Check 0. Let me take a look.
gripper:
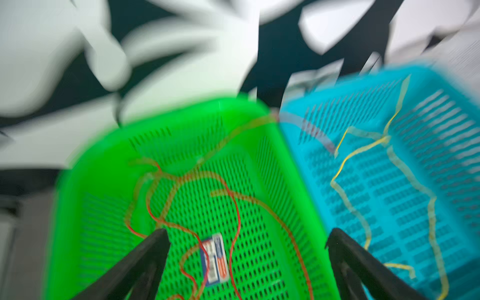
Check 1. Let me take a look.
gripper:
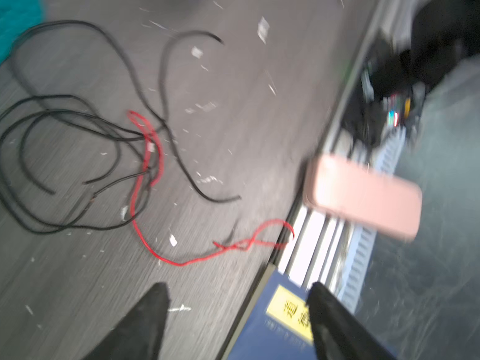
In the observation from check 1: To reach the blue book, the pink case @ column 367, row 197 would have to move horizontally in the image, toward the left.
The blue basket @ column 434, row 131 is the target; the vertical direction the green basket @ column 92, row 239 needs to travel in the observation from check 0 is up.
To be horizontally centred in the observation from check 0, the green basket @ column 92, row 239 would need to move right.
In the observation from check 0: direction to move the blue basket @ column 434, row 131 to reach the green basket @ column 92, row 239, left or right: left
